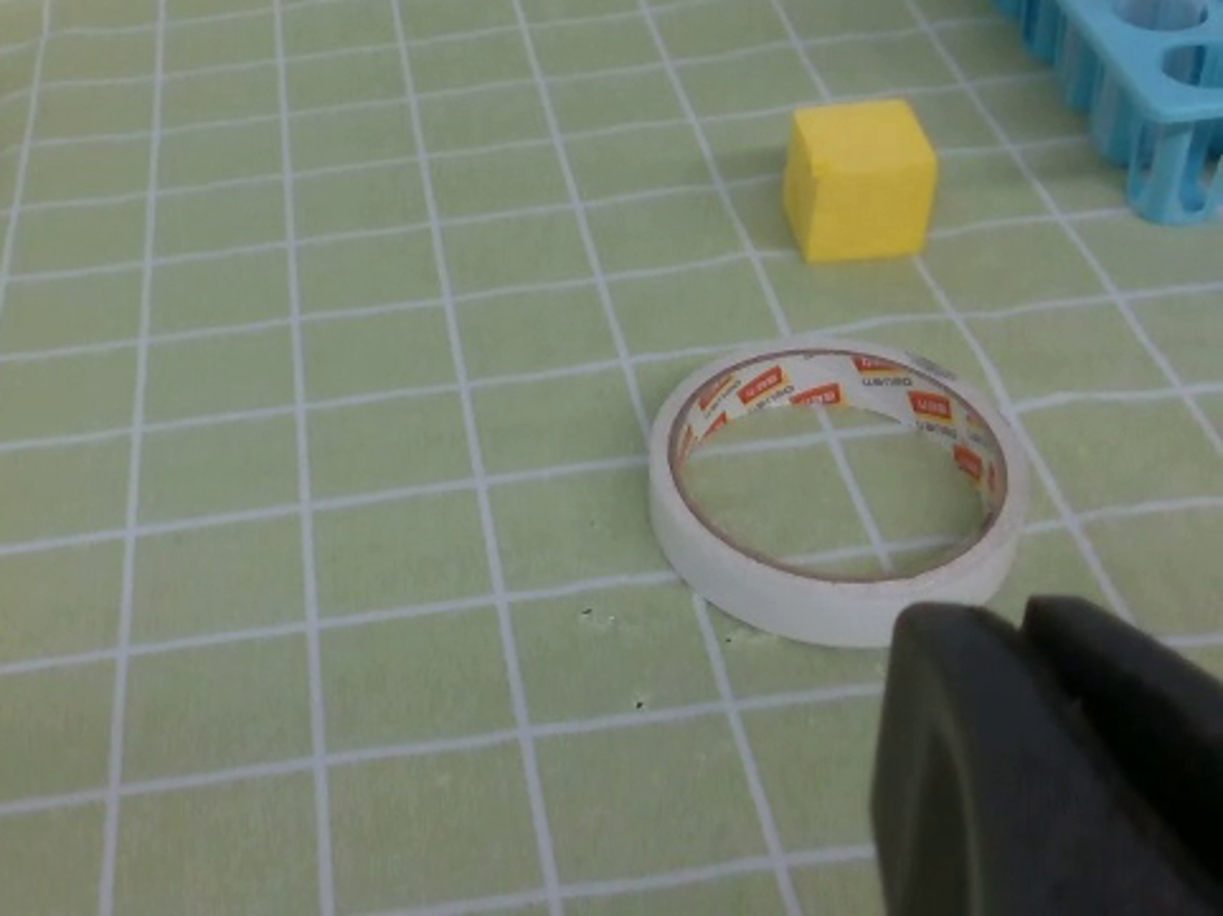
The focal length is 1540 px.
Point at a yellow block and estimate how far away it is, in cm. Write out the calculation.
Location: (861, 178)
Opposite edges: (855, 103), (865, 260)
Size in the image = sqrt((865 - 855)^2 + (260 - 103)^2) = 157 px
True size: about 5.2 cm
Distance = focal length * true size / size in the image = 1540 * 5.2 / 157 = 51.0 cm
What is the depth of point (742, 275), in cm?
51.1
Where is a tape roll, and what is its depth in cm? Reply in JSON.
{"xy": [836, 493], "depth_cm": 43.1}
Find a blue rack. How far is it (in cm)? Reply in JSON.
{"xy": [1165, 138], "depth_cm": 48.8}
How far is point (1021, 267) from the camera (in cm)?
50.1
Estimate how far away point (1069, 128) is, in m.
0.559
